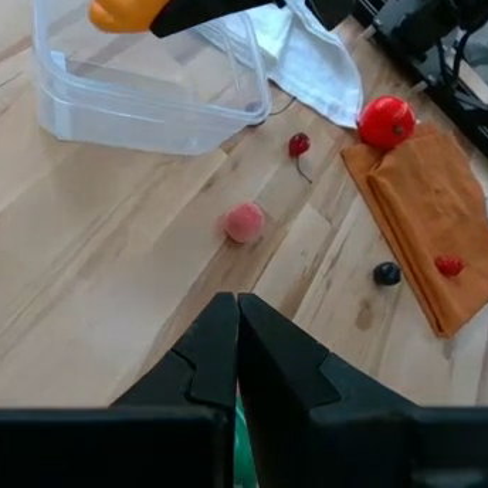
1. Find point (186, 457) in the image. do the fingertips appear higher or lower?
higher
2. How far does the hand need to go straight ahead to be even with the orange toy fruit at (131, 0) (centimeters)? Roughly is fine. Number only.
22
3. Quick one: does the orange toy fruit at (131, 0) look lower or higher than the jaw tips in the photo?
higher
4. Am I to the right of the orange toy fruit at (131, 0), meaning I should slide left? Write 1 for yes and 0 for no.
1
